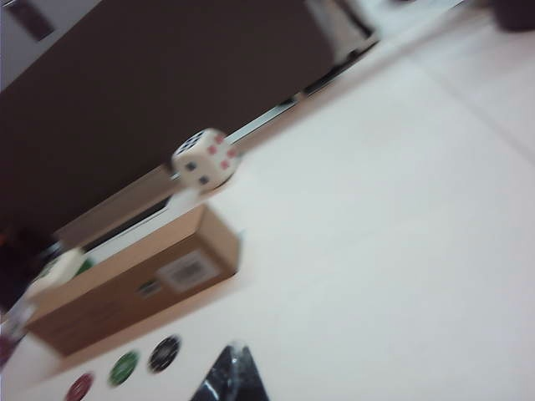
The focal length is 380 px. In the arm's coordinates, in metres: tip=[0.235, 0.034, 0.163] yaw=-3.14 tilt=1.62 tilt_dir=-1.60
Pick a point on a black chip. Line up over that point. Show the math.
Black chip: pixel (165, 352)
Where the gripper would land: below the picture
Error right in the picture ≈ -0.213 m
Error up in the picture ≈ 0.191 m
Picture right, in the arm's axes = (cos(yaw), sin(yaw)) = (cos(-3.14), sin(-3.14)) = (-1.000, -0.002)
Picture up, in the arm's axes = (-sin(yaw), cos(yaw)) = (0.002, -1.000)
Move = error right × picture right + error up × picture up = -0.213 × (-1.000, -0.002) + 0.191 × (0.002, -1.000) = (0.213, -0.191) m
New position = tip + move = (0.235, 0.034) + (0.213, -0.191) = (0.448, -0.157) m
Length of the move = √(0.213² + (-0.191)²) = 0.286 m
Already lined up (within 0.02 m)? 0.286 ≥ 0.02, so no
